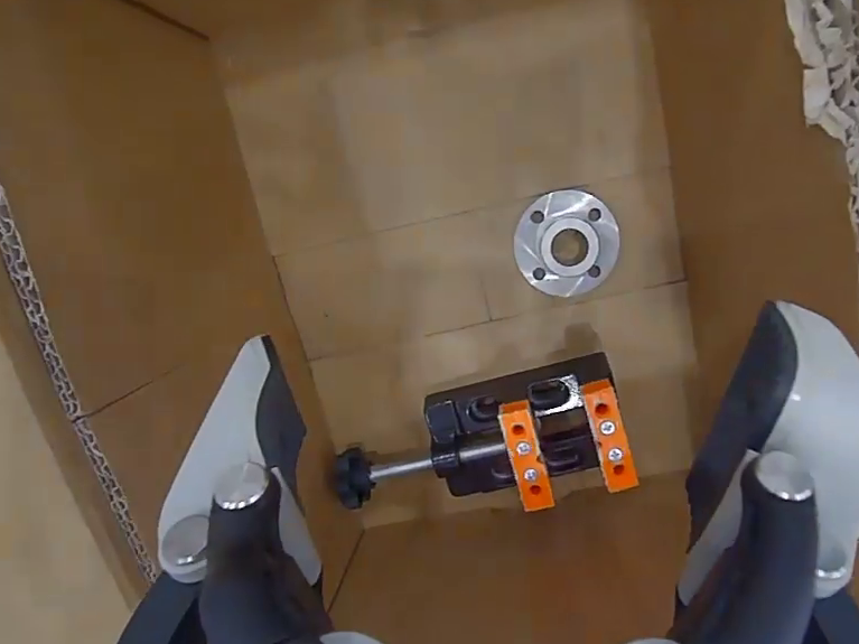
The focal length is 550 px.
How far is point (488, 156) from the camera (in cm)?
28.3
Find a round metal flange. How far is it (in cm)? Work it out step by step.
Pixel: (566, 239)
Endpoints: (566, 189), (566, 297)
Size in pixels = 297 - 189 = 108 px
Real size ≈ 5.7 cm
Depth = focal length · real size / size in pixels = 550 · 5.7 / 108 = 29.0 cm
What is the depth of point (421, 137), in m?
0.281
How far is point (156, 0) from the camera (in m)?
0.211
